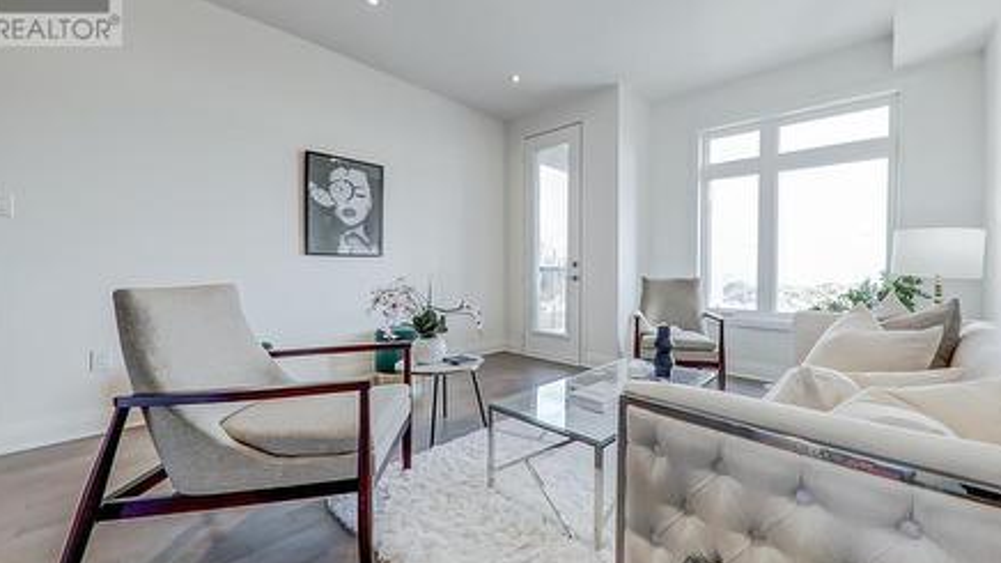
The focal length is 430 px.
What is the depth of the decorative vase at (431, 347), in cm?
239.9
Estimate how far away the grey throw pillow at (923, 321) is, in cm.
159.4
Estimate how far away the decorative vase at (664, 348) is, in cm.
219.1
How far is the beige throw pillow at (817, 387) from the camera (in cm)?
96.7
